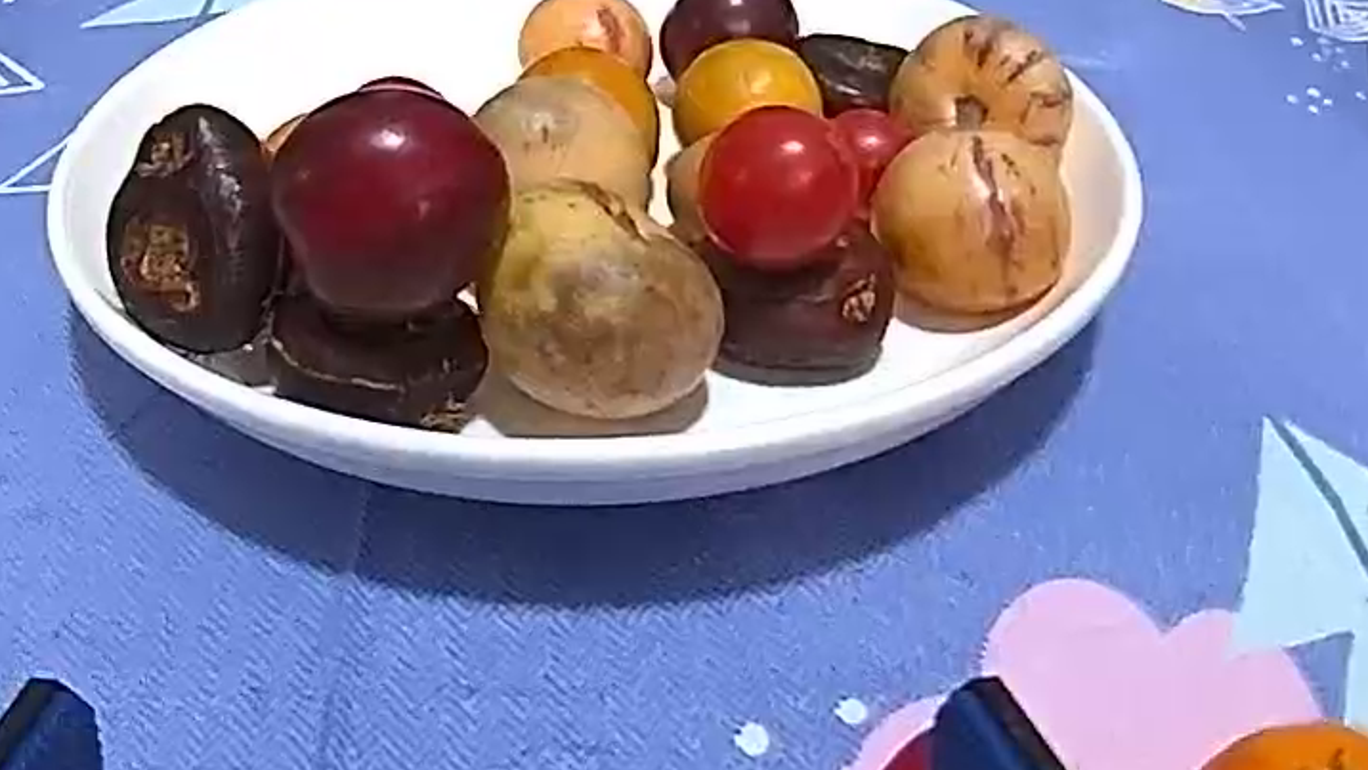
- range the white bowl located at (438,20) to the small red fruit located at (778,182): 18 cm
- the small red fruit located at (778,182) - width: 3 cm
